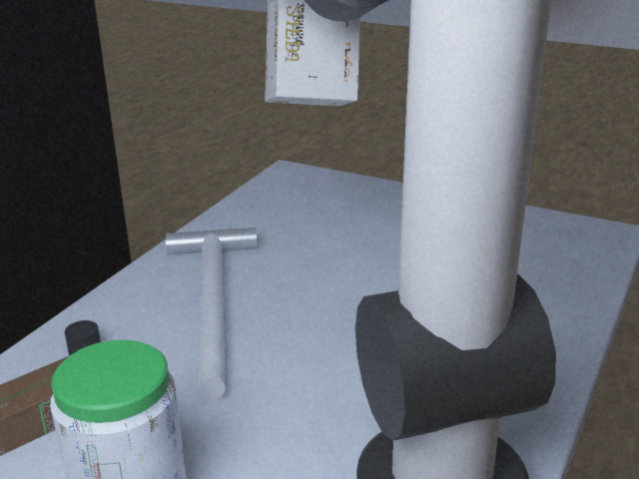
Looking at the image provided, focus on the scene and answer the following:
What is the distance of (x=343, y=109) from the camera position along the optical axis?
12.964 ft

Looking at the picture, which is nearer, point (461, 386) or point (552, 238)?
point (461, 386)

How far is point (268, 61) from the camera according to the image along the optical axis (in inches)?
31.88

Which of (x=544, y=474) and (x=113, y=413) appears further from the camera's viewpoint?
(x=544, y=474)

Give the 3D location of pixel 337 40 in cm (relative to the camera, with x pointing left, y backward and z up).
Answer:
(-1.7, -76.9, 18.4)

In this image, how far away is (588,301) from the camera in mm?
912

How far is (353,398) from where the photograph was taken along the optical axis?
771 millimetres

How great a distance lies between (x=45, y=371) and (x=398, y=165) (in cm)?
267.5

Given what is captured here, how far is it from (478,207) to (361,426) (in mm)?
315

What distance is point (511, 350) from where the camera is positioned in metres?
0.546

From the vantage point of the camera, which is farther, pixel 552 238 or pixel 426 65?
pixel 552 238

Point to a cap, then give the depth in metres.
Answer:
[81, 335], 0.820 metres

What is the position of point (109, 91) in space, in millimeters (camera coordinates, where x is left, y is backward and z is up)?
(1079, -4263, 761)

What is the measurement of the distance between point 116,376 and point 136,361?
2.0cm

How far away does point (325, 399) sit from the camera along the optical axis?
0.771 metres

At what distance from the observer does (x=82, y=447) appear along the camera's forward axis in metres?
0.570

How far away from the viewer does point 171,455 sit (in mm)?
605

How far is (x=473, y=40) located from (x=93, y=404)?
0.340 metres
